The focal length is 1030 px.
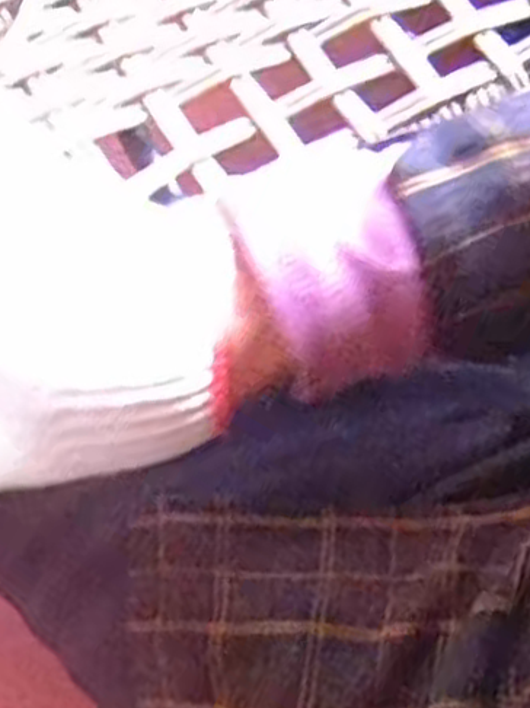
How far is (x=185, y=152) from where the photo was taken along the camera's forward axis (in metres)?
0.325

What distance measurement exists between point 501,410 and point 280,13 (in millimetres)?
185

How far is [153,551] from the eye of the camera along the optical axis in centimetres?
39.9

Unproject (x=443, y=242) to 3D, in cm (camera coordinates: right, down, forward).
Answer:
(4.7, -2.9, 26.7)

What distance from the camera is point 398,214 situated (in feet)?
0.875

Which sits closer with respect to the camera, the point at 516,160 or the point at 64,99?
the point at 516,160

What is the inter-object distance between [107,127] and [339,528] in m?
0.170

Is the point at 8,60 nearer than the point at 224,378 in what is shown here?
No

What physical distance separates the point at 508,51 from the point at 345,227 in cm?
11.3

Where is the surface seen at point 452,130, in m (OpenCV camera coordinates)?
(0.052, -0.062, 0.279)

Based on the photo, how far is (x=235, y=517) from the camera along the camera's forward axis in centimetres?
39.5

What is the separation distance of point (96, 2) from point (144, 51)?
28 mm

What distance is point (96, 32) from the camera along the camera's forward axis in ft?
1.126

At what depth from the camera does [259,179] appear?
0.317 m

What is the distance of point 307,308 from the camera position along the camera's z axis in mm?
265

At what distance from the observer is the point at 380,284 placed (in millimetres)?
268

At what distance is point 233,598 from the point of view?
39.2cm

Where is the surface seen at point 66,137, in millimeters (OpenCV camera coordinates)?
(-64, -70, 328)

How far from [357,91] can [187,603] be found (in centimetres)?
19.9

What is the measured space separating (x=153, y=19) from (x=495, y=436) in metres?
0.208
